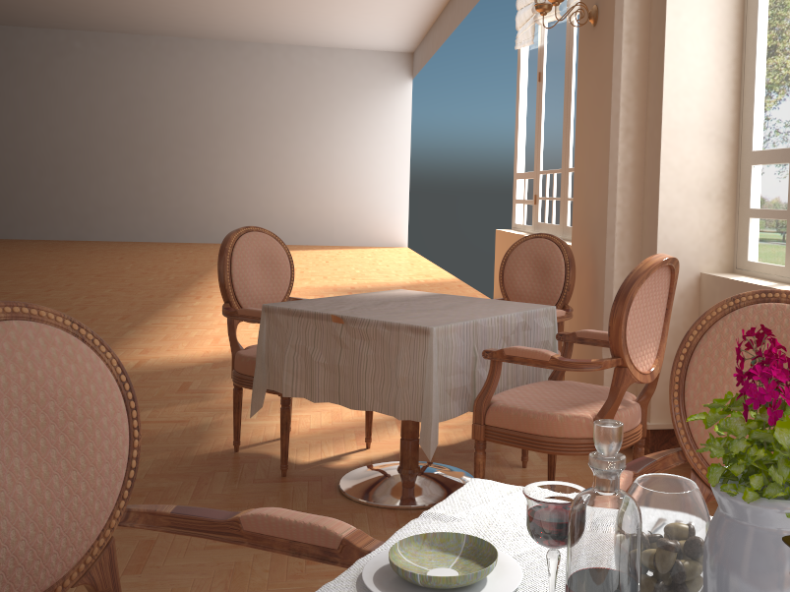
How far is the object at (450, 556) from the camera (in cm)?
93.3
